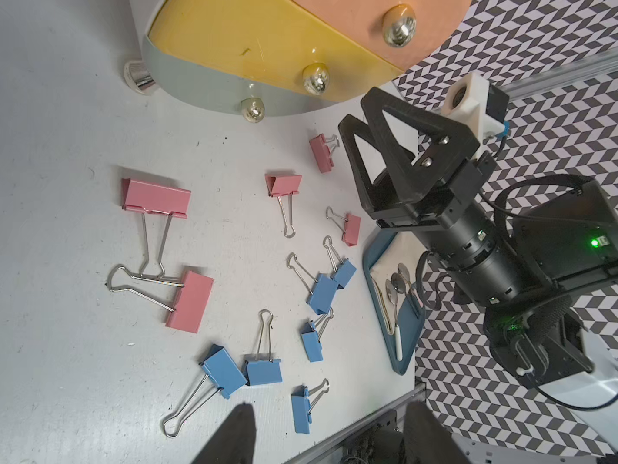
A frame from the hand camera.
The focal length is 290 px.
| depth to the blue tray @ [392, 289] | 65 cm |
| the blue tray @ [392, 289] to the spot at [617, 350] dist | 45 cm |
| the spot at [355, 18] depth value | 19 cm |
| less depth (the spot at [307, 222] vs the spot at [121, 123]) | The spot at [121, 123] |
| depth order the spot at [549, 73] vs the spot at [68, 59] - farther | The spot at [549, 73] |
| point-to-point distance the spot at [549, 73]–the spot at [467, 420] | 83 cm |
| the spot at [617, 350] observed depth | 57 cm |
